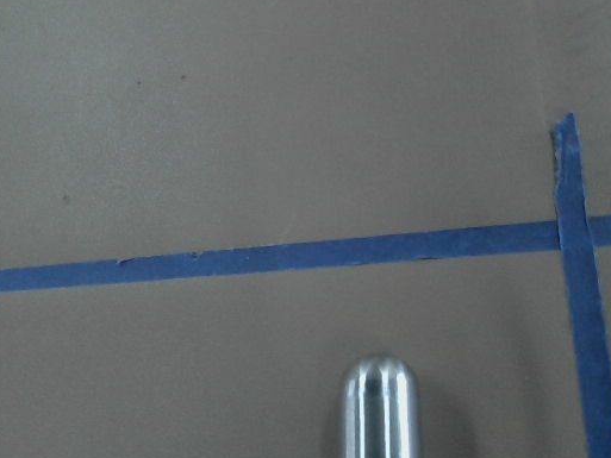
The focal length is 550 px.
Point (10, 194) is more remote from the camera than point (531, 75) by 6 cm.
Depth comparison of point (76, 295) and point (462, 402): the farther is point (76, 295).
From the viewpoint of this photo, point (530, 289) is 17 cm away.
